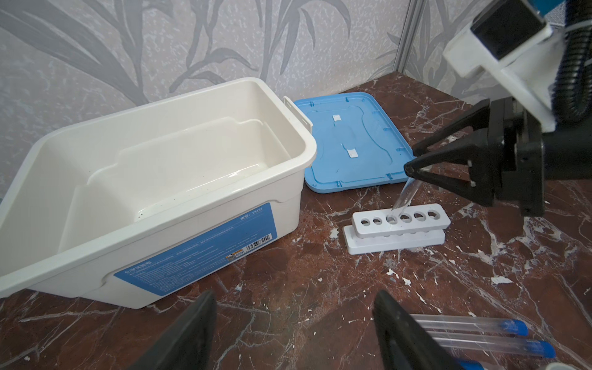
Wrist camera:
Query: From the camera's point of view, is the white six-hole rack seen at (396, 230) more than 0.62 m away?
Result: No
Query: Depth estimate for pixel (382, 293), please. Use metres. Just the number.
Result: 0.089
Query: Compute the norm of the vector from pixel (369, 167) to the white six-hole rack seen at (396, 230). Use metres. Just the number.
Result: 0.173
